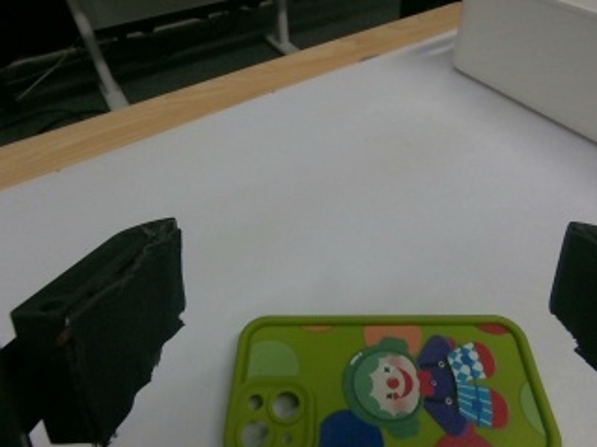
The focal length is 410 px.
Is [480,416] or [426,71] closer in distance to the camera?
[480,416]

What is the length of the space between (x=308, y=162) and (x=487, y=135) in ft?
0.520

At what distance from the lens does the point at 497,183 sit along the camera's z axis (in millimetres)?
297

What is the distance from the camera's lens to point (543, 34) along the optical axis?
31.5 cm

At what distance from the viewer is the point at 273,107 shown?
15.03 inches

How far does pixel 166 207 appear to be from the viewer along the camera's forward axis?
11.77 inches

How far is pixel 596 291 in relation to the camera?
76 mm

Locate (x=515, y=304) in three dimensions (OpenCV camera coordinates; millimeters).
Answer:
(129, 48, 229)

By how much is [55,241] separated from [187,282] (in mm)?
102

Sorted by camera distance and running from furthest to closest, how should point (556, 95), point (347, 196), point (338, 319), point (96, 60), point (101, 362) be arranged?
1. point (96, 60)
2. point (556, 95)
3. point (347, 196)
4. point (338, 319)
5. point (101, 362)

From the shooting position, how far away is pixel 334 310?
0.235m

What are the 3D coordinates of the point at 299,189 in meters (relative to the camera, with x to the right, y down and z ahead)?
(0.001, -0.026, 0.305)

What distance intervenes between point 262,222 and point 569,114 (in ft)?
0.905

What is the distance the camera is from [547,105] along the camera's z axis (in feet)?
1.118

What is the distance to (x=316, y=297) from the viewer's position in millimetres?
241

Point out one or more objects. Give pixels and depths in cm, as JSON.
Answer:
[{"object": "case", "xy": [392, 382], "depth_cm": 19.3}]

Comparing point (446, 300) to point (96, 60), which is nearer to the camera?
point (446, 300)

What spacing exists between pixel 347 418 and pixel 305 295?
0.078m
